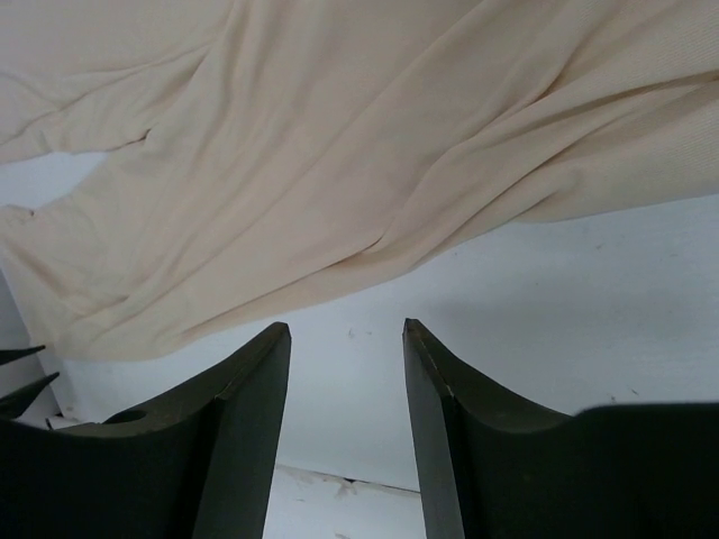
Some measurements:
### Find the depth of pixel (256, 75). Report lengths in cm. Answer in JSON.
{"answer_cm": 26.0}

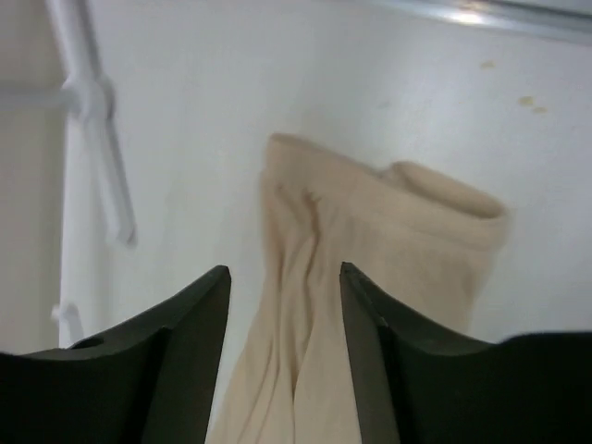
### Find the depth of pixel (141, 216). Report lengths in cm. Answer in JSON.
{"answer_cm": 46.6}

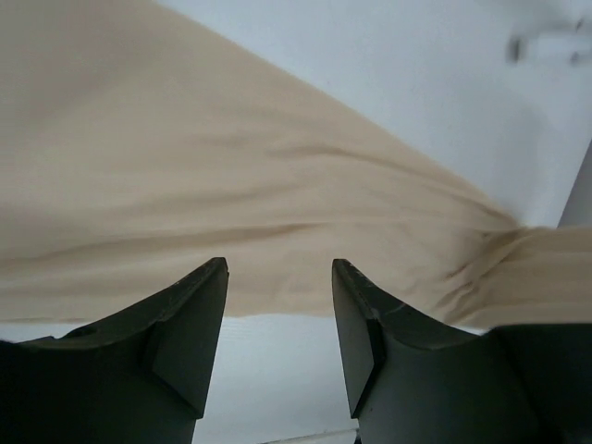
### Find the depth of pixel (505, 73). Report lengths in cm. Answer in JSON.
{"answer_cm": 46.6}

